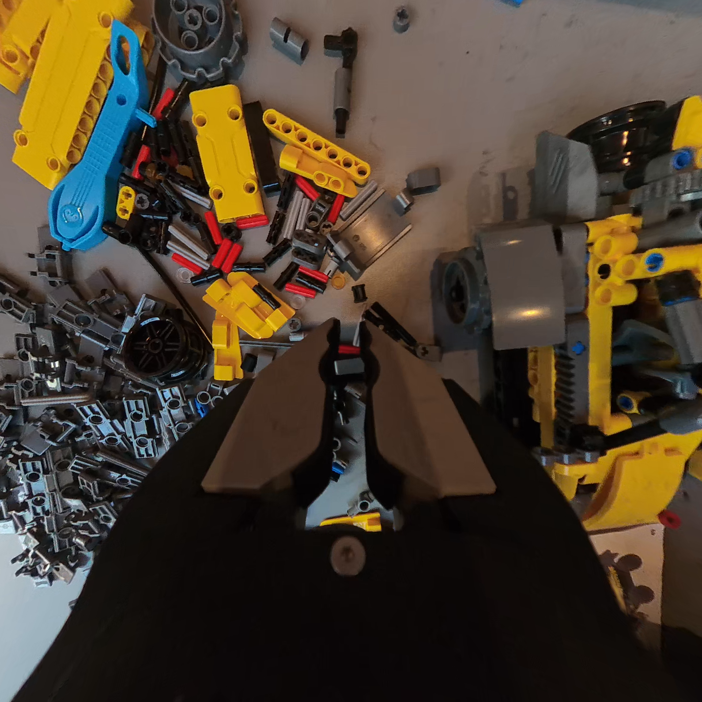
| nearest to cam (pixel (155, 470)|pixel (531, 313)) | pixel (155, 470) |
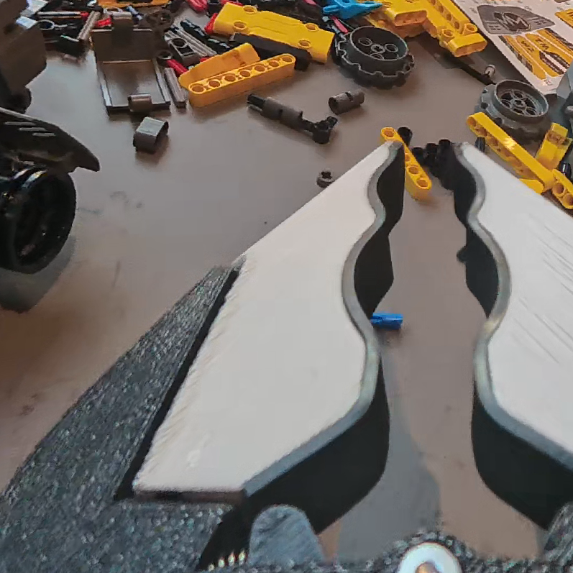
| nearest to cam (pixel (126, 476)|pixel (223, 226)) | pixel (126, 476) |
